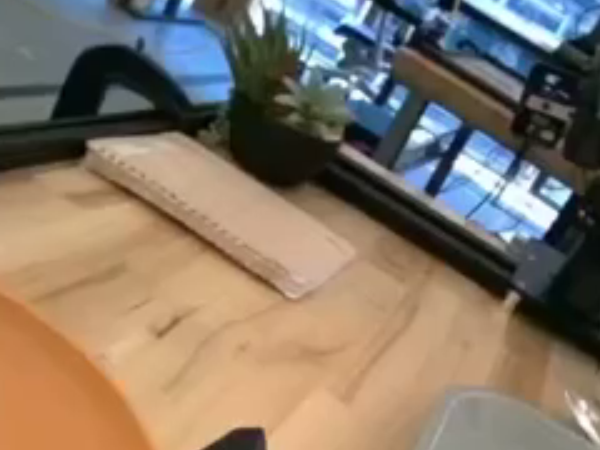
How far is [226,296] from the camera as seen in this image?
0.495m

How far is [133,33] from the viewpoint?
4217 mm

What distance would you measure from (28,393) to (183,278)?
0.180 metres

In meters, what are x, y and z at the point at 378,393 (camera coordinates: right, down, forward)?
(0.047, 0.100, 0.473)

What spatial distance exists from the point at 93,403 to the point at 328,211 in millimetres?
435

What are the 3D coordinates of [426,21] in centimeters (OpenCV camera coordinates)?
(68.4, -107.7, 442.7)

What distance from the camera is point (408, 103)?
208.0cm

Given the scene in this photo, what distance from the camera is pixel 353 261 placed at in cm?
64.4

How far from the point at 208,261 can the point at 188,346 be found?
107mm

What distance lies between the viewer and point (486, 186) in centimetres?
320.1

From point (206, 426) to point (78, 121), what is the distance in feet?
0.950

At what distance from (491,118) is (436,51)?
0.336 metres

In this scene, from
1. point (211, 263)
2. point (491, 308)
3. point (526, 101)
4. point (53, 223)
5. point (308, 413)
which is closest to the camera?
point (308, 413)

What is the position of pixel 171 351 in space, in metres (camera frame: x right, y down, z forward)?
(-0.065, 0.065, 0.415)

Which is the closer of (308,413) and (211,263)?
(308,413)

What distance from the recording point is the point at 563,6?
170.69 inches

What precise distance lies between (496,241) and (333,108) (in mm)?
249

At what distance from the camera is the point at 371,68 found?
4.526 m

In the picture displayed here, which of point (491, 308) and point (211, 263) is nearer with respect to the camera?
point (211, 263)

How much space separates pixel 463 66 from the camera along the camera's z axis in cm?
220.4

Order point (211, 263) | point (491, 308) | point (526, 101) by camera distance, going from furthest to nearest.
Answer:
point (491, 308) → point (526, 101) → point (211, 263)

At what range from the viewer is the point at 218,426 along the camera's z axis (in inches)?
14.86
